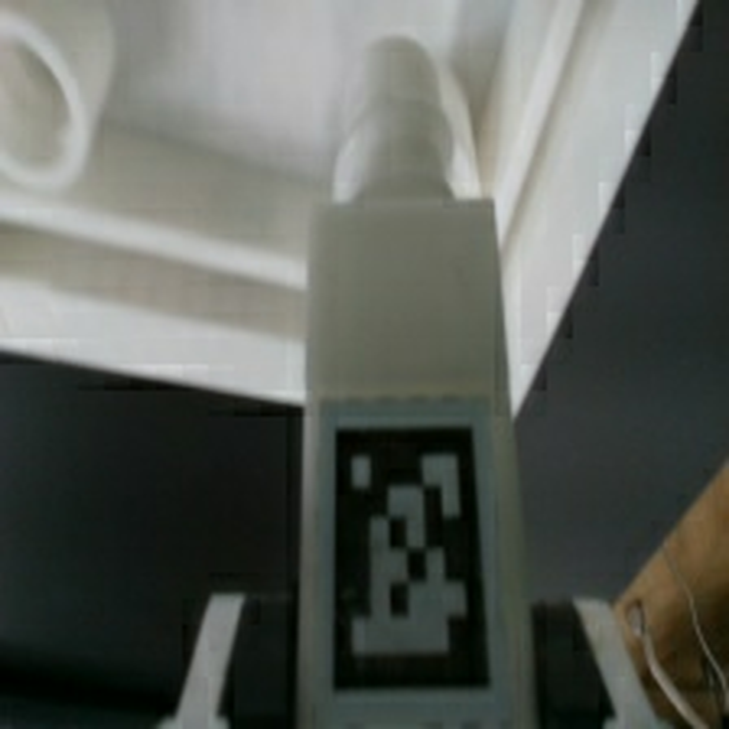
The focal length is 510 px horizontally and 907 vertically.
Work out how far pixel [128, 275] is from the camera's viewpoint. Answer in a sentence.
The camera is separated from pixel [128, 275] by 175 mm.
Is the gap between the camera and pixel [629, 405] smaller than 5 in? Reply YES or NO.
NO
